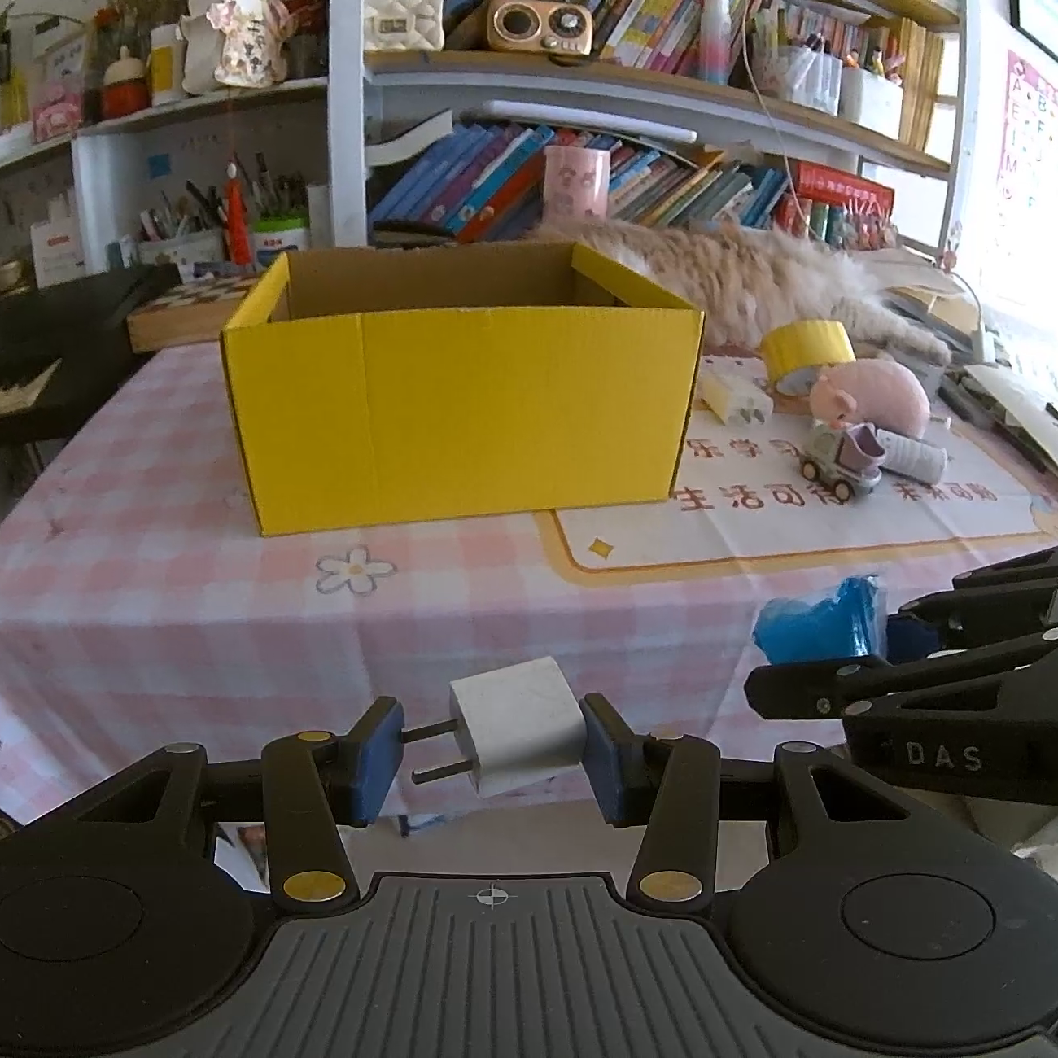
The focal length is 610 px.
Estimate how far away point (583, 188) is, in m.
0.655
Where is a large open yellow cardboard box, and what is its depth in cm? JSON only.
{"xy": [459, 406], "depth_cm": 28.2}
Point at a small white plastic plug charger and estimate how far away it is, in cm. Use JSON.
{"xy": [516, 732], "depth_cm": 13.1}
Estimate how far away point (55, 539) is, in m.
0.300
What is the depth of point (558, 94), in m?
0.695
